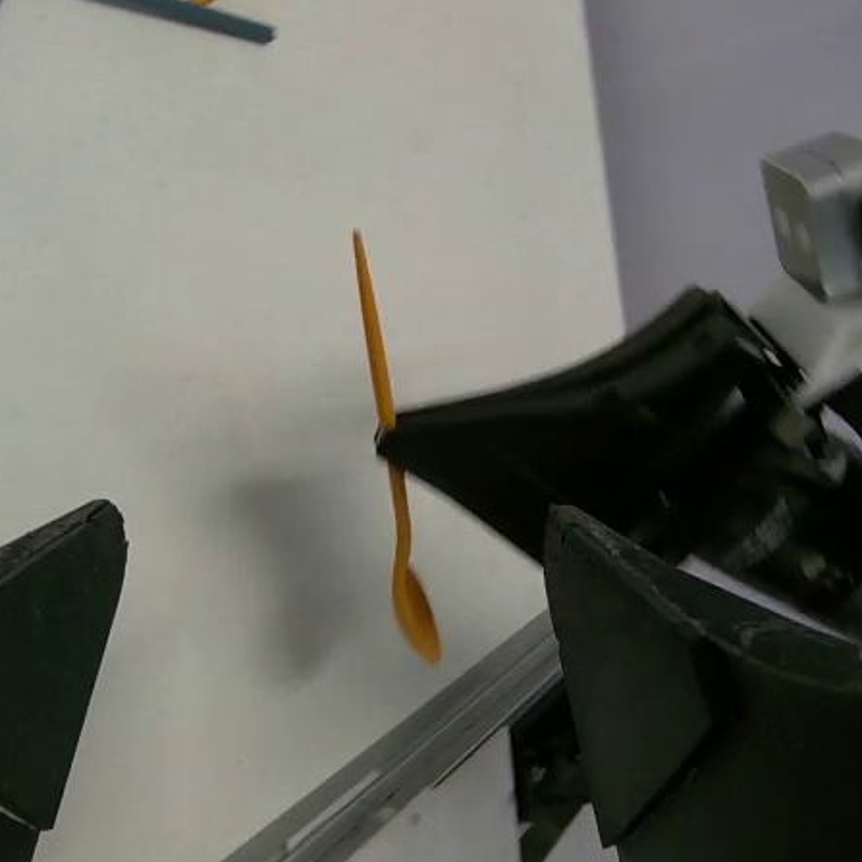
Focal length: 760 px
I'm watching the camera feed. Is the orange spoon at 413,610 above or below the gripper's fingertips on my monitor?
below

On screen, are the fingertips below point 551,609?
no

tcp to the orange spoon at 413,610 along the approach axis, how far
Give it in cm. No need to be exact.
6 cm

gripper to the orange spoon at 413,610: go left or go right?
right

